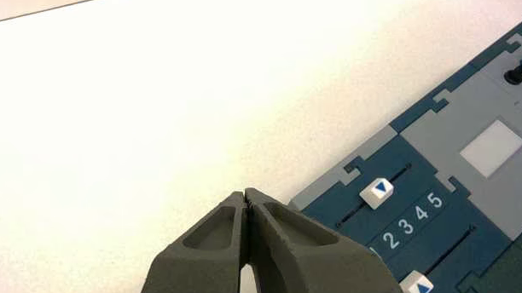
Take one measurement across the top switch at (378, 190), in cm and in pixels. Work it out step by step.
Actual size ~ 2.0 cm
Opposite edges: (366, 202), (389, 181)
Size in the image = sqrt((389 - 366)**2 + (202 - 181)**2) = 31 px
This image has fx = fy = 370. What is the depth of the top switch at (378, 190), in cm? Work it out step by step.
Distance from the camera = focal length * actual size / size in the image = 370 * 2.0 / 31 = 23.9 cm
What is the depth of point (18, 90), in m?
0.392
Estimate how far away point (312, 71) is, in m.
0.406
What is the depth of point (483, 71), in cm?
30.1
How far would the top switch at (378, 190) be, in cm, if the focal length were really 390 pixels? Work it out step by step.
Distance from the camera = focal length * actual size / size in the image = 390 * 2.0 / 31 = 25.2 cm
